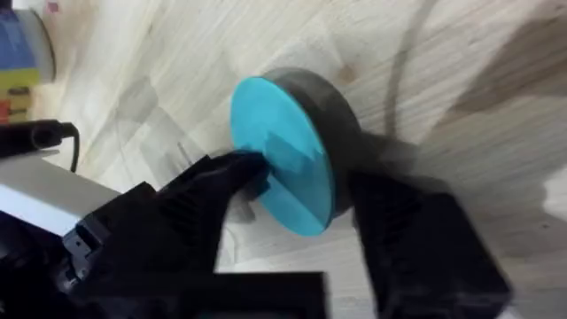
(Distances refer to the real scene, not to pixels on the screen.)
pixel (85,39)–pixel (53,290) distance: 30 centimeters
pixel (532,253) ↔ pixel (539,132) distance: 6 centimeters
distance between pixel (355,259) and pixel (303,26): 16 centimeters
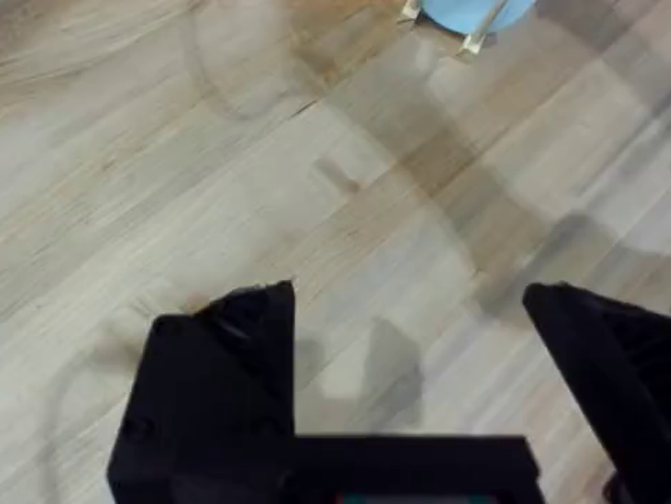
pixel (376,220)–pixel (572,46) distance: 30 centimeters
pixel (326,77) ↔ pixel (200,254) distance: 20 centimeters
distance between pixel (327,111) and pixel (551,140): 22 centimeters
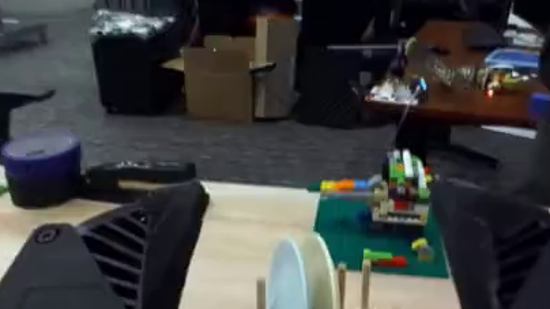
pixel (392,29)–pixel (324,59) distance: 74 centimeters
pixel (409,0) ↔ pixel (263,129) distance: 145 centimeters
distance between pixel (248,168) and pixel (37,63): 304 centimeters
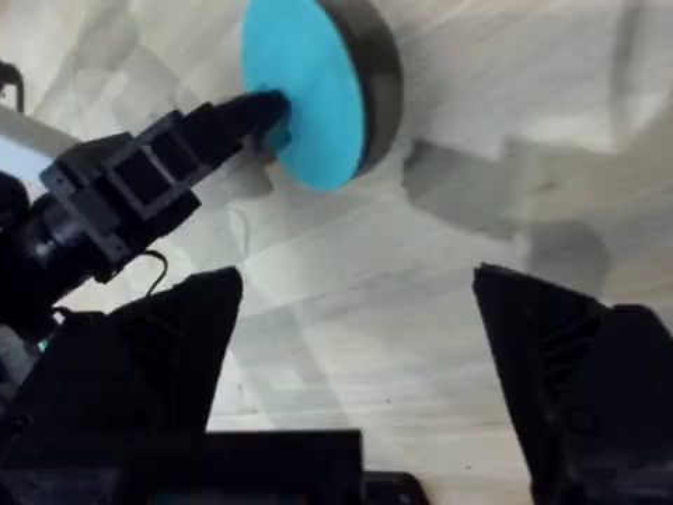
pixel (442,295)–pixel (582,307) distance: 16 centimeters
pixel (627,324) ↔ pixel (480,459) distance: 23 centimeters
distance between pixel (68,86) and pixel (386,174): 35 centimeters
